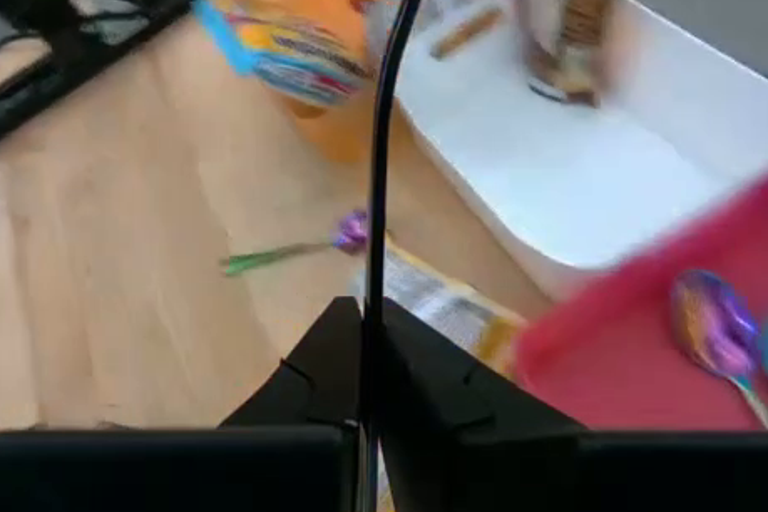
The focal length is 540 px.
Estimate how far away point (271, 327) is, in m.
0.385
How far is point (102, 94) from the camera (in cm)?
59.9
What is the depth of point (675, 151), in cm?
33.9
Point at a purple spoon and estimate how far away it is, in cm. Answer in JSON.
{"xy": [716, 332], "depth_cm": 27.6}
